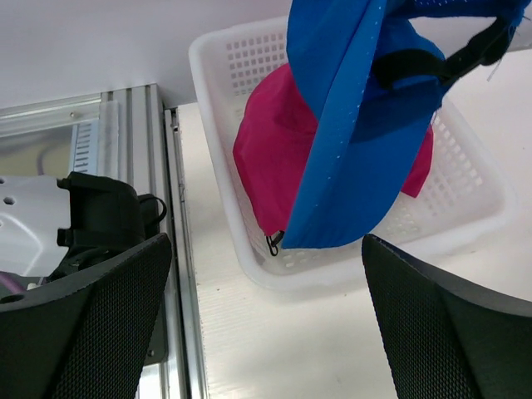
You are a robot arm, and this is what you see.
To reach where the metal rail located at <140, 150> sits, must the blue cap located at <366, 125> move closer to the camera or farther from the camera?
farther
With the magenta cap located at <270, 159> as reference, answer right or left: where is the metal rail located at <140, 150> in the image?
left
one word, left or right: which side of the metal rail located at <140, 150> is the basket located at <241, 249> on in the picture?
right
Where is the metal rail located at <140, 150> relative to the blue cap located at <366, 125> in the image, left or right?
left
